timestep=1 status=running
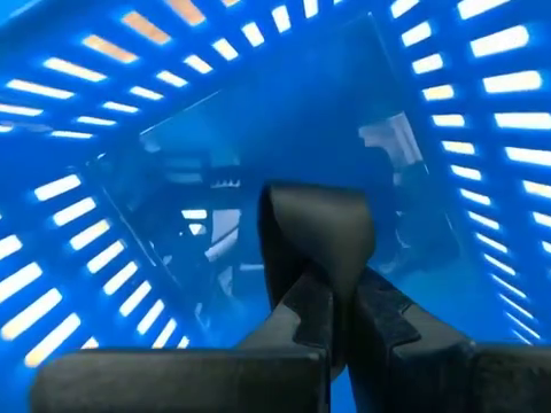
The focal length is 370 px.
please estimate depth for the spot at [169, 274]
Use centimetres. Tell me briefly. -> It's about 11.6 cm away.
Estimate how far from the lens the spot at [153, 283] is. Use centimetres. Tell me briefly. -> The depth is 11.4 cm.
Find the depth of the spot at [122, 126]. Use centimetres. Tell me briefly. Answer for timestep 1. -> About 9.8 cm.
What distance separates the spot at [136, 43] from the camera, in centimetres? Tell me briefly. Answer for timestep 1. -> Looks like 6.3 cm.
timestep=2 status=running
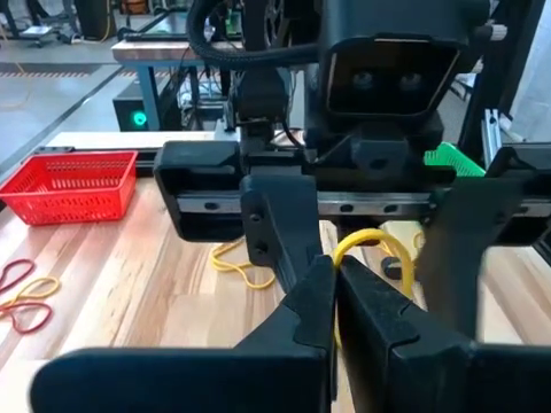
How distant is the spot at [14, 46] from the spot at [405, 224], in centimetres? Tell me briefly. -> Around 616.1 cm, point to point.
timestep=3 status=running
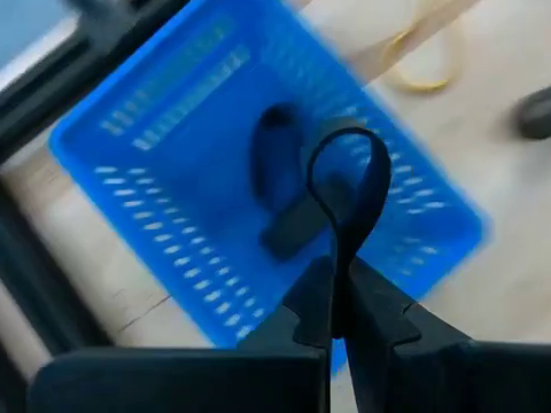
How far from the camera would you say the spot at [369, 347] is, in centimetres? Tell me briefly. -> I'd say 7.0 cm.
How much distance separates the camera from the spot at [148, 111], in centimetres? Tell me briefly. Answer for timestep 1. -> Estimated at 9.7 cm.
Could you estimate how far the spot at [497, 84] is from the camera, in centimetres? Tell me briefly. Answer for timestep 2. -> 54.1 cm or so.
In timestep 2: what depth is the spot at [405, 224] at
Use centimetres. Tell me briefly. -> Roughly 50.4 cm.
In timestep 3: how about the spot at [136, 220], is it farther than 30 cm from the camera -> No.
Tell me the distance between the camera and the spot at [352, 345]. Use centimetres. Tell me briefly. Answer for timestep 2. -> Somewhere near 8.1 cm.
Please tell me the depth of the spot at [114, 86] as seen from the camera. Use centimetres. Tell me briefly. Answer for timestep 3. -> Close to 16.2 cm.
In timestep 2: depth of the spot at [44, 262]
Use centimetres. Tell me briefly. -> Around 46.3 cm.
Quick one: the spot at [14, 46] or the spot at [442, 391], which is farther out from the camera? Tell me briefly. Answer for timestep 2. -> My answer is the spot at [14, 46].
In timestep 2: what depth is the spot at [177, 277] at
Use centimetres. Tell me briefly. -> Approximately 43.6 cm.
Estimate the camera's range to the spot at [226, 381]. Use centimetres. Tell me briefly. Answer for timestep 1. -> The depth is 3.6 cm.
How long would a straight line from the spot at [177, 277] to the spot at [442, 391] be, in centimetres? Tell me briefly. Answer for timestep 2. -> I'd say 42.0 cm.
